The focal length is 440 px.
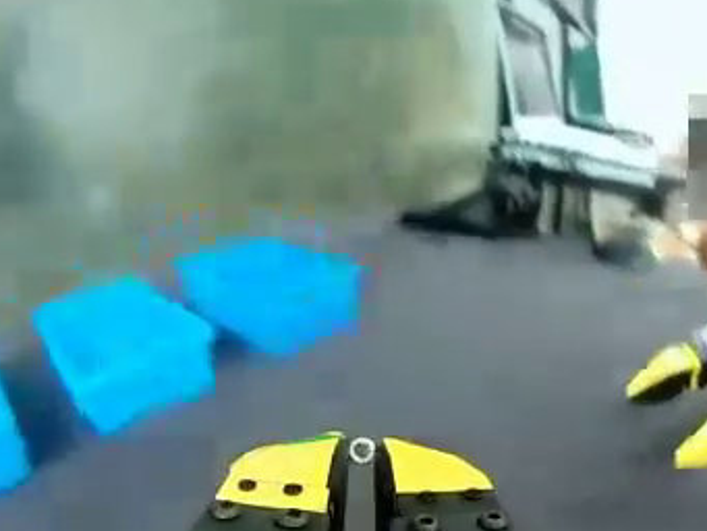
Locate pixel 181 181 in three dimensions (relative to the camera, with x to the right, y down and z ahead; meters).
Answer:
(-0.244, -0.117, 0.582)

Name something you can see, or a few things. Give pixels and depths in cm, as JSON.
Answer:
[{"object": "dark table", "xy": [515, 353], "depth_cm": 37.2}]

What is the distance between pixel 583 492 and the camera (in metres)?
0.217

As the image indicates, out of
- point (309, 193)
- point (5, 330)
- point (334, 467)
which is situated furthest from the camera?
point (309, 193)

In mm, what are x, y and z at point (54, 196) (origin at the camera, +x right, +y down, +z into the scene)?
(-366, -82, 445)

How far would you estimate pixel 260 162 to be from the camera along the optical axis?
0.676 metres

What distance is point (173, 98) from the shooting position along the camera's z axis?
1.759 feet

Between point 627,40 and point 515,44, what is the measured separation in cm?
98.9

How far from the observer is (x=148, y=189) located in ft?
1.792

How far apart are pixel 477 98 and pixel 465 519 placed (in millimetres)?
1235

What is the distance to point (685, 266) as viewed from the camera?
54.0 centimetres

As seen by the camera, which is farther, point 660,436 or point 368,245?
point 368,245

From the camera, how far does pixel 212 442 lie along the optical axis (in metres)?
0.276

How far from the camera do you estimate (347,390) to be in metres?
0.335

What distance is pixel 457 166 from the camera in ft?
3.687

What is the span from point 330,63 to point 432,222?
33.4cm

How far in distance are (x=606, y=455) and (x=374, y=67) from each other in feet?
2.544

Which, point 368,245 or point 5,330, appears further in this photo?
point 368,245
